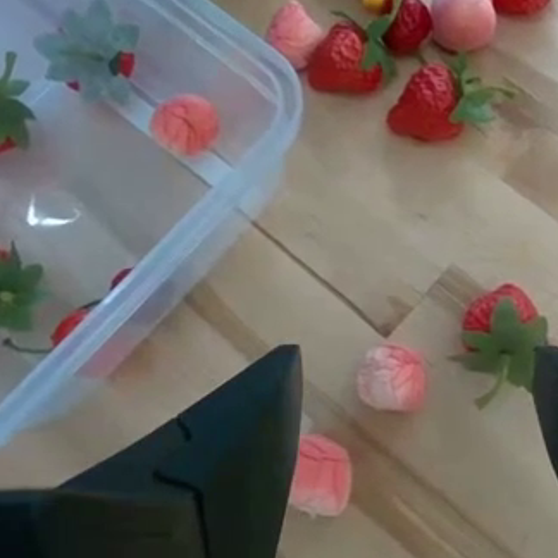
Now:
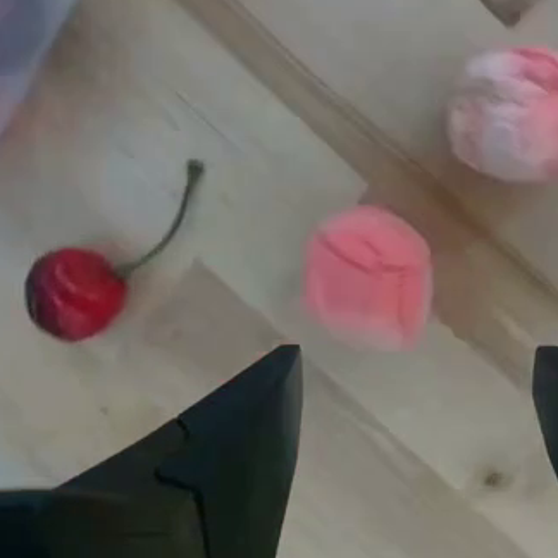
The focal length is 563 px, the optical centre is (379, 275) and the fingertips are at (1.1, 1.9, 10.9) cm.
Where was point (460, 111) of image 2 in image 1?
[362, 375]
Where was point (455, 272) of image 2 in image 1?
[365, 473]
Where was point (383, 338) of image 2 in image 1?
[325, 500]
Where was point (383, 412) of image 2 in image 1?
out of view
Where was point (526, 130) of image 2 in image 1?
[393, 381]
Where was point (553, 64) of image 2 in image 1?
[403, 351]
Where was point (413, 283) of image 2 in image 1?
[341, 468]
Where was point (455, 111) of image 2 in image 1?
[359, 376]
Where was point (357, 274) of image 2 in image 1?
[310, 462]
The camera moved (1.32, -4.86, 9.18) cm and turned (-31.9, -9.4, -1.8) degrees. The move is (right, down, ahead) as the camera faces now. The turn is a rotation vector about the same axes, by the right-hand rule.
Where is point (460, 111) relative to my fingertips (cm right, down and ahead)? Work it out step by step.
Same point in image 1: (362, 375)
Lens distortion: small
Corrected for the turn = (362, 375) rotated by (31.9, 9.4, 1.8) degrees = (461, 49)
Shift in y = 49 - 111 = -62 px
Pixels from centre = 49 - 275 = -226 px
Depth = (focal length * move down - pixels from centre * move ahead) / shift = (563 * (-4.86) - (-226) * 9.18) / (-62) = (-2736.18 - (-2074.68)) / (-62) = -661.5 / (-62) = 10.7 cm
Right of the camera = (x - centre x) * depth / focal length = (460 - 379) * 10.7 / 563 = 1.5 cm
Down from the camera = (y - centre y) * depth / focal length = (111 - 275) * 10.7 / 563 = -3.1 cm
From the fingertips = (right, down, depth) - fingertips = (1.5, -3.1, 10.7) - (1.1, 1.9, 10.9) = (0.4, -5.0, -0.2) cm
Between the fingers? no
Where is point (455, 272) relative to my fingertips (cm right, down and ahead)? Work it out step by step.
Same point in image 1: (365, 473)
Lens distortion: small
Corrected for the turn = (365, 473) rotated by (31.9, 9.4, 1.8) degrees = (458, 151)
Shift in y = 151 - 272 = -121 px
Pixels from centre = 151 - 275 = -124 px
Depth = (focal length * move down - pixels from centre * move ahead) / shift = (563 * (-4.86) - (-124) * 9.18) / (-121) = (-2736.18 - (-1138.32)) / (-121) = -1597.86 / (-121) = 13.2 cm
Right of the camera = (x - centre x) * depth / focal length = (455 - 379) * 13.2 / 563 = 1.8 cm
Down from the camera = (y - centre y) * depth / focal length = (272 - 275) * 13.2 / 563 = -0.1 cm
From the fingertips = (right, down, depth) - fingertips = (1.8, -0.1, 13.2) - (1.1, 1.9, 10.9) = (0.7, -2.0, 2.3) cm
Between the fingers? no
